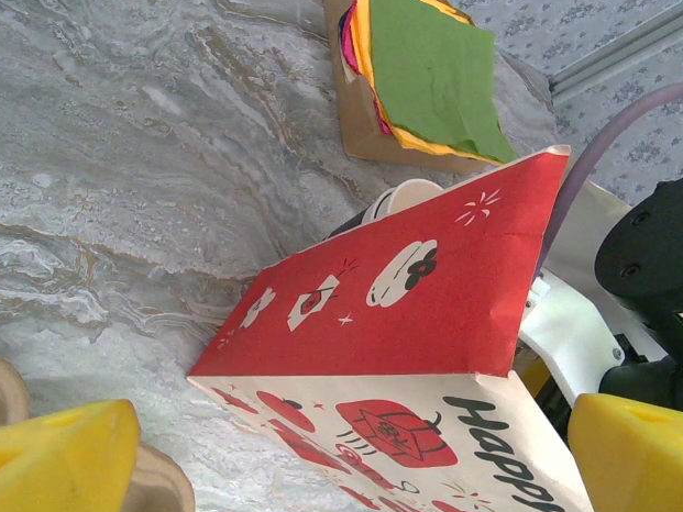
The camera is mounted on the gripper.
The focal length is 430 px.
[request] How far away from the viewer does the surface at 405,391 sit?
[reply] The depth is 0.140 metres.
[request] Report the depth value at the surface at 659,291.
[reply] Roughly 0.121 metres from the viewpoint.
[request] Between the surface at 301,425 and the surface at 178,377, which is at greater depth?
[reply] The surface at 178,377 is further.
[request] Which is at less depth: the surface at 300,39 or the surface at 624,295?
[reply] Going with the surface at 624,295.
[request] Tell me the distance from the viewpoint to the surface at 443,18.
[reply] Somewhere near 0.523 metres.
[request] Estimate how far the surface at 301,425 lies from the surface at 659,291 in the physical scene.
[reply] Roughly 0.196 metres in a straight line.
